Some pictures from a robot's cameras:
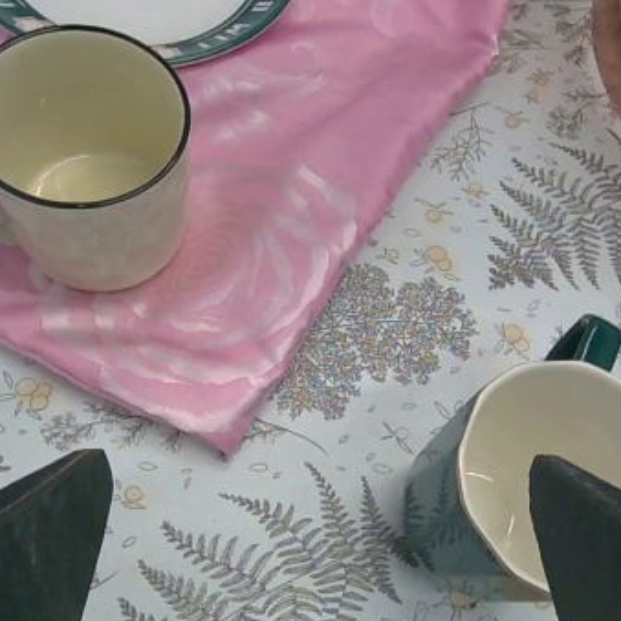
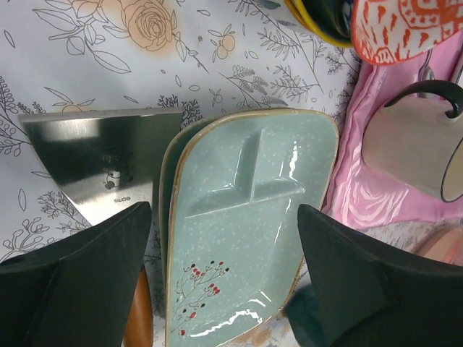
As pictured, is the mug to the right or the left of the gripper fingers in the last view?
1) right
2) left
1)
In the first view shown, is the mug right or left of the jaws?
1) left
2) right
1)
